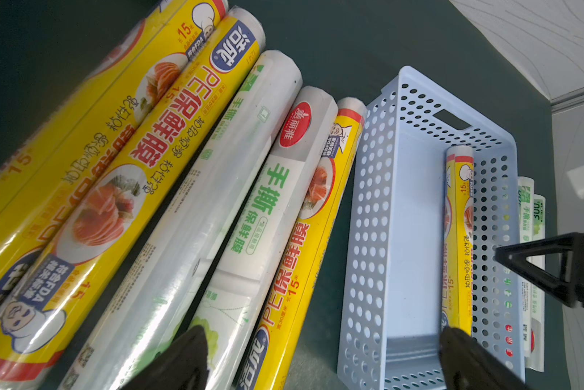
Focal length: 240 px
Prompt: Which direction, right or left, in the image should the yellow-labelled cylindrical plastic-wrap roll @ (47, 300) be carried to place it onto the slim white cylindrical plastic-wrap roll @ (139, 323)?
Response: Right.

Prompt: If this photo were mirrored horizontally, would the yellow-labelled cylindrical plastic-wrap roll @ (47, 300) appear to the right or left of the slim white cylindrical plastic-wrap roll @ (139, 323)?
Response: Right.

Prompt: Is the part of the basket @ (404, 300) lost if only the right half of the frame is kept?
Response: No.

